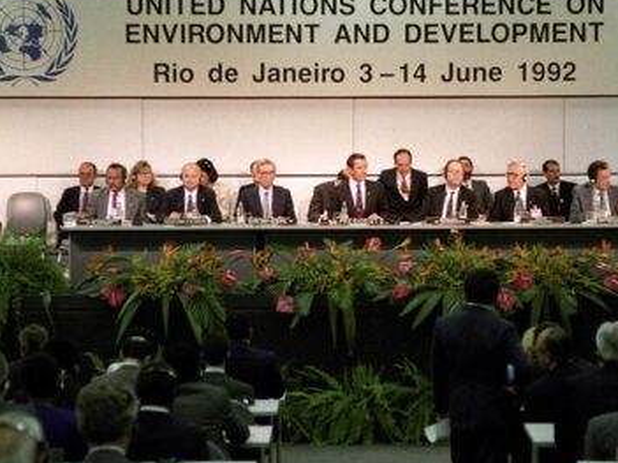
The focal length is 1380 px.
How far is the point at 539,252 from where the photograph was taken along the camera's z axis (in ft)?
31.5

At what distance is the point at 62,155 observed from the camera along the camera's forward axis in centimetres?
1373

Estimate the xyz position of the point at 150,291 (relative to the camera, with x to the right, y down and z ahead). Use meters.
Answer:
(-1.09, 0.41, 9.53)

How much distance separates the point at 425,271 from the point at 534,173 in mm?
4434

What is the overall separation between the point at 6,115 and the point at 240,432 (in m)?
8.43

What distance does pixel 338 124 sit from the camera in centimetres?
1372

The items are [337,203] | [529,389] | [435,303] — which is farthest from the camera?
[337,203]

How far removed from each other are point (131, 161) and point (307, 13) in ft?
7.51

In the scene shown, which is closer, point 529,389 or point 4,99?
point 529,389

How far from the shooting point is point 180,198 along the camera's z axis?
1259 cm

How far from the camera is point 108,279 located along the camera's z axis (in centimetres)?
971

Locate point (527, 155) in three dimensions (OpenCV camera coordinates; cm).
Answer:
(218, -75, 1369)

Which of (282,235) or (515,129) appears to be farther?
(515,129)

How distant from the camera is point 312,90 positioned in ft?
44.4

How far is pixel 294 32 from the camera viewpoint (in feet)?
44.3

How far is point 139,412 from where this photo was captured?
16.9ft

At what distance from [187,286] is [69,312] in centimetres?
88

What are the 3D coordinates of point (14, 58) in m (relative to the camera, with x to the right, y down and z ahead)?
(-2.89, -1.69, 13.54)

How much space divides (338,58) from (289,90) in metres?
0.58

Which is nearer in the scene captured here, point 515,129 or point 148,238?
point 148,238

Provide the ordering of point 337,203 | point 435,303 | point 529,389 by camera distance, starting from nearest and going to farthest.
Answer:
point 529,389 < point 435,303 < point 337,203

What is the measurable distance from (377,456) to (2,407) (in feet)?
14.3

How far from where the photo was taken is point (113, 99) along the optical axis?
44.9 feet
